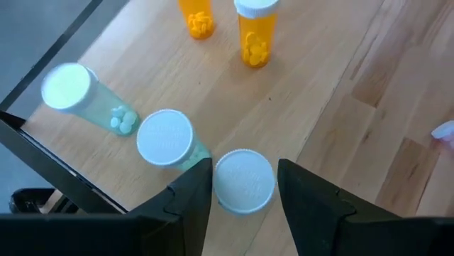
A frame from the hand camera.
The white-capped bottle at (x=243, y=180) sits 0.6 inches from the gripper's fingertips.
